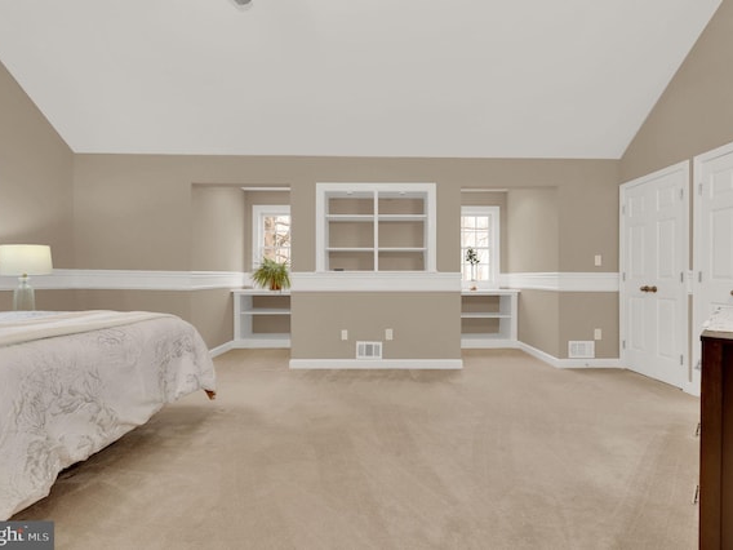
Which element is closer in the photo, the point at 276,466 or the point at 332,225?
the point at 276,466

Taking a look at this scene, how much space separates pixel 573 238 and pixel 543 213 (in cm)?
57

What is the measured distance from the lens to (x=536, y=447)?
2547mm

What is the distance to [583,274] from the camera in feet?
15.7

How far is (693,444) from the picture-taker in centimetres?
255

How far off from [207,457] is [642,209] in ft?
15.1

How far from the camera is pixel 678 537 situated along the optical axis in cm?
166

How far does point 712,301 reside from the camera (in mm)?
3380

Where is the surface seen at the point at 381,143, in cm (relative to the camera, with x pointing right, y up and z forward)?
(17, 146, 468)

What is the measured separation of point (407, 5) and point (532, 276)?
3571 mm

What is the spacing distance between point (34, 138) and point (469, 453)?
5056mm

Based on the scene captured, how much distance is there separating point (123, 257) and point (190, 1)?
2811 mm

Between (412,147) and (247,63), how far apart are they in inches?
73.9

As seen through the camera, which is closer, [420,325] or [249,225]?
[420,325]

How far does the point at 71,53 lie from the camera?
401 centimetres

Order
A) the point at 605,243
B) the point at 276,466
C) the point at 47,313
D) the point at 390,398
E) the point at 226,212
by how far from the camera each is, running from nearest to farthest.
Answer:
the point at 276,466 → the point at 47,313 → the point at 390,398 → the point at 605,243 → the point at 226,212

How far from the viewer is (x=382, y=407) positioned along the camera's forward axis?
3359mm

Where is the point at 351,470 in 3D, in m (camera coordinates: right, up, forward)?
(-0.08, -1.06, 2.27)

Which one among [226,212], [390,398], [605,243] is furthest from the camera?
[226,212]

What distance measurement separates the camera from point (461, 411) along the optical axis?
10.6 feet

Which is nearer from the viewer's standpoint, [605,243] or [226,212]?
[605,243]

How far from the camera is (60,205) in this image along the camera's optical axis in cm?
467

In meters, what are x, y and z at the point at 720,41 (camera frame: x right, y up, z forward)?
(2.91, 1.91, 3.37)
